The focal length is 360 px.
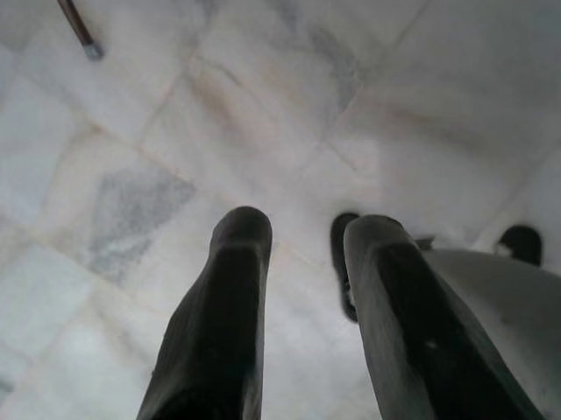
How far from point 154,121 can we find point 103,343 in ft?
1.39

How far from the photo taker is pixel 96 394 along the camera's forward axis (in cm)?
70.4

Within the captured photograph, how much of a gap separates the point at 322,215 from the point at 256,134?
178 millimetres

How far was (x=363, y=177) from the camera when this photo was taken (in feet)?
2.03

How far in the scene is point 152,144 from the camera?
0.64 meters

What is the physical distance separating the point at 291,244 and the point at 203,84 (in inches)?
12.33

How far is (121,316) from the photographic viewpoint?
682mm

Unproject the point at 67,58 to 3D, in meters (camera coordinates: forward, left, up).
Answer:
(0.643, 0.377, 0.268)

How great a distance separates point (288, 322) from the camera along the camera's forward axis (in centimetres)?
65.1

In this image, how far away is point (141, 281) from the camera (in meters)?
0.67

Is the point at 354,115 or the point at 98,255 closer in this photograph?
the point at 354,115

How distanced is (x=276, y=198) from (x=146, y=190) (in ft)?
0.76

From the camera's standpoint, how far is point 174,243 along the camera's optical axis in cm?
65.8

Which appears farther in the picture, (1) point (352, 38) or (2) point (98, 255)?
(2) point (98, 255)

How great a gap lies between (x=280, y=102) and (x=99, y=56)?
0.33 metres

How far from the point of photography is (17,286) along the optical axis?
695 mm

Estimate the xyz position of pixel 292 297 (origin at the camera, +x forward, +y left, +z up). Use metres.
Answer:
(0.646, -0.017, -0.154)

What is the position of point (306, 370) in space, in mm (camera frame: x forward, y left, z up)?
(658, -43, -287)

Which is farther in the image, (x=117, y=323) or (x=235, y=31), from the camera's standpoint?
(x=117, y=323)

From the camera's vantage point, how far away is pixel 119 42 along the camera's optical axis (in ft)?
2.08

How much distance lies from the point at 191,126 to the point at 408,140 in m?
0.37
